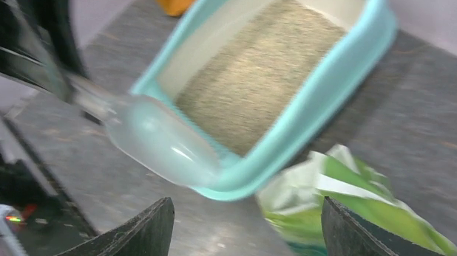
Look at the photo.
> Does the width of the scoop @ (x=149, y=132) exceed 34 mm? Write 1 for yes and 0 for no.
1
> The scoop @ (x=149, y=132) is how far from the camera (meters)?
0.288 m
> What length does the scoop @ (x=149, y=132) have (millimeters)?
168 mm
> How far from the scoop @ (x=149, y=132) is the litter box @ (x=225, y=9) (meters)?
0.478 m
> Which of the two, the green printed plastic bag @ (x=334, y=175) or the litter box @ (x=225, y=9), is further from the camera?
the litter box
